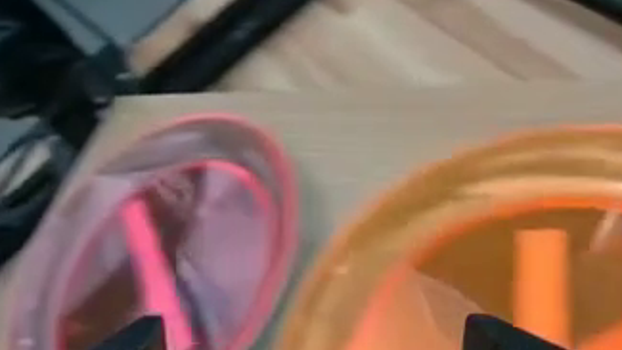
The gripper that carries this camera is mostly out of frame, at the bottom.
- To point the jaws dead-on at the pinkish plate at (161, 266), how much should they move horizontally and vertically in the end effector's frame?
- Left by 2.2in, down by 2.3in.
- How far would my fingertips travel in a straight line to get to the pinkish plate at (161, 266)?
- 7.1in.
